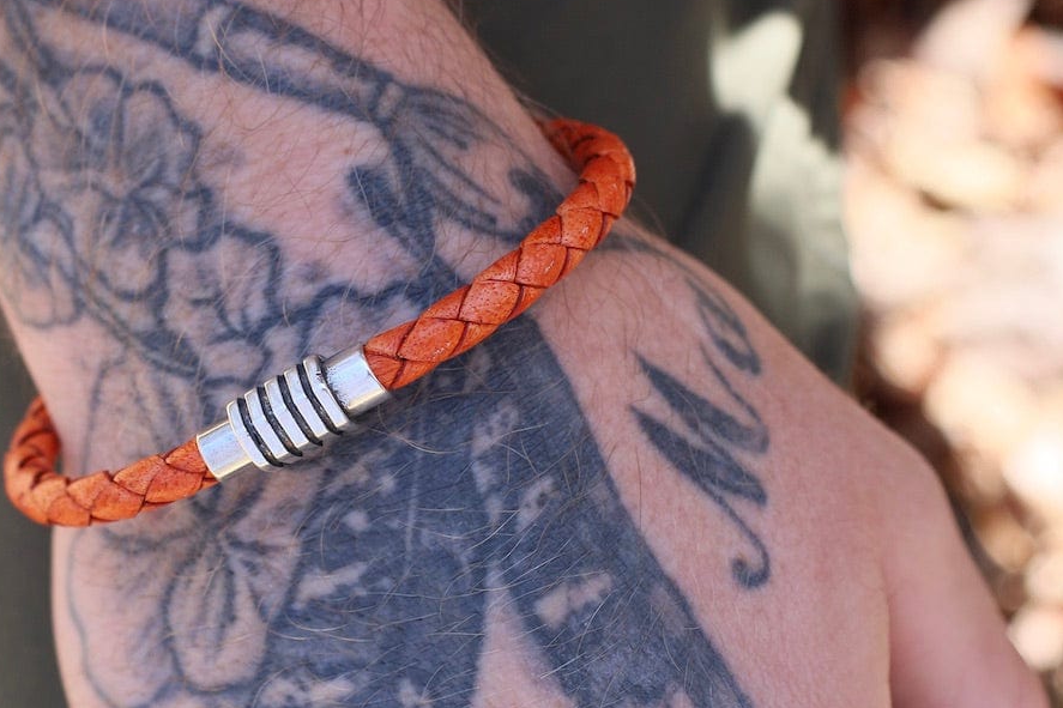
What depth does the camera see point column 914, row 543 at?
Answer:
From the viewpoint of this photo, point column 914, row 543 is 21.5 cm away.
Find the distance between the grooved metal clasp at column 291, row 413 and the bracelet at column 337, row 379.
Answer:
Between the grooved metal clasp at column 291, row 413 and the bracelet at column 337, row 379, the distance is 0.6 cm.
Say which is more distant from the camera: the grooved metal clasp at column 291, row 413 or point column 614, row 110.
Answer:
Depth comparison of the grooved metal clasp at column 291, row 413 and point column 614, row 110: the farther is point column 614, row 110.
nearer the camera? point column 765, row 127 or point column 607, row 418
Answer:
Of the two, point column 765, row 127 and point column 607, row 418, the one nearest the camera is point column 607, row 418.
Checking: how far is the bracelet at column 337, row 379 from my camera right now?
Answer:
From where the picture was taken, the bracelet at column 337, row 379 is about 19.9 cm away.
